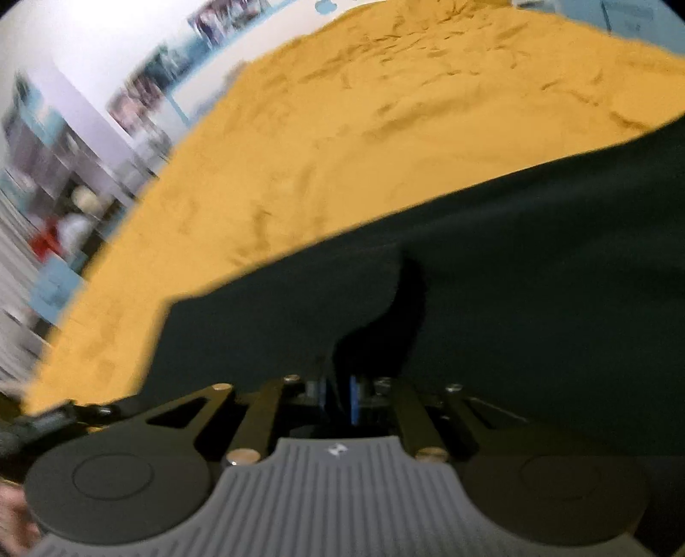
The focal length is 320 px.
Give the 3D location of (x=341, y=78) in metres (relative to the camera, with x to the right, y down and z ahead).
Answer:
(-0.002, -0.547, 0.715)

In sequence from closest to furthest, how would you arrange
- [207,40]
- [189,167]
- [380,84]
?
[380,84] < [189,167] < [207,40]

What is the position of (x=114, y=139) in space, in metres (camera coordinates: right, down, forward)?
(-1.616, -1.046, 1.671)

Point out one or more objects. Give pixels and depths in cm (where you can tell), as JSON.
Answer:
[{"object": "mustard-yellow quilted bedspread", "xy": [343, 129], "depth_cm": 41.5}, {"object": "dark fabric pants", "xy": [492, 278]}]

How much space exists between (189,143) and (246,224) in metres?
0.975

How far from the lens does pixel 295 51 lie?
103.1 cm

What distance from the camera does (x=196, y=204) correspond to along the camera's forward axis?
0.668m

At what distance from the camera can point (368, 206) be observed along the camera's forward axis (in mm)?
258

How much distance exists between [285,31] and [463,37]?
4.203ft

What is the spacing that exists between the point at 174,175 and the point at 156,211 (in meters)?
0.189

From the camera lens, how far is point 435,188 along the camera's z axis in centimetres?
22.1

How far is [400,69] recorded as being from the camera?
49.3 cm

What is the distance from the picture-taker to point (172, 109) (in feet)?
5.327

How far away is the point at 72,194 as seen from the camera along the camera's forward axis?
1966 mm

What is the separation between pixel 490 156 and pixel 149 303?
490 millimetres

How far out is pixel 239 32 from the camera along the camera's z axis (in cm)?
129.0

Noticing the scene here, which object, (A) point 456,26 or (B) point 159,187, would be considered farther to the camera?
(B) point 159,187

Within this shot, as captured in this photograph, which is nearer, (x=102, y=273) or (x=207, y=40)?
(x=102, y=273)
